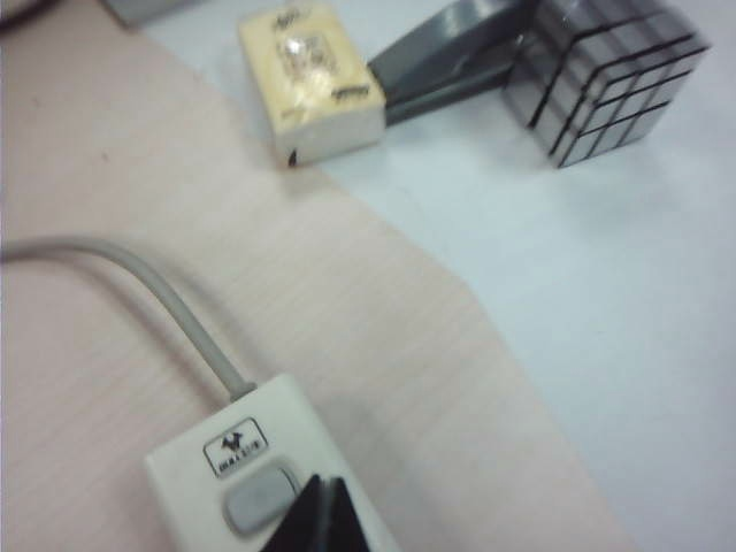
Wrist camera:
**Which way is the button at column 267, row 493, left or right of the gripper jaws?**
Left.

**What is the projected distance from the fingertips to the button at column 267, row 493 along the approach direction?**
~0.042 m.

